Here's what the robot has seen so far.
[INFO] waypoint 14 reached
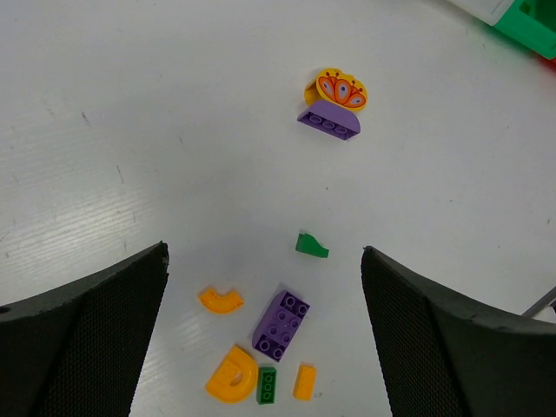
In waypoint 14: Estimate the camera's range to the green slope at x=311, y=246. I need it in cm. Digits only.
35.7
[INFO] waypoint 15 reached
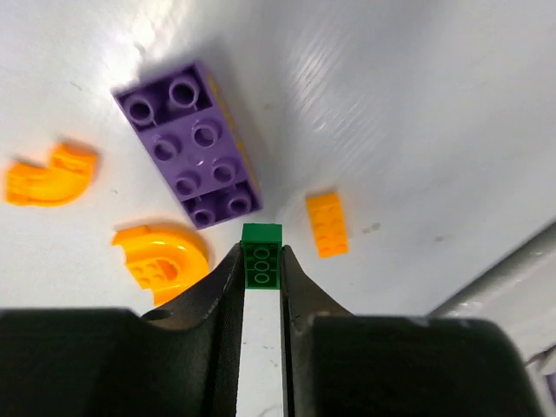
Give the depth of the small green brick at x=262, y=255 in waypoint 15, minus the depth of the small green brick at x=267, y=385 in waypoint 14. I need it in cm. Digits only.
-20.1
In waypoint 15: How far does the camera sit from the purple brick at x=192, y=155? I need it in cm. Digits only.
12.7
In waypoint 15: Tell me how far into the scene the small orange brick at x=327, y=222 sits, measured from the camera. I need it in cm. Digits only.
16.4
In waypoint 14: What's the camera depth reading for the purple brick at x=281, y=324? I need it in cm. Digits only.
33.3
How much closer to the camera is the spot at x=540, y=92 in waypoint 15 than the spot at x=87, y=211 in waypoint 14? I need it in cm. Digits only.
15.9
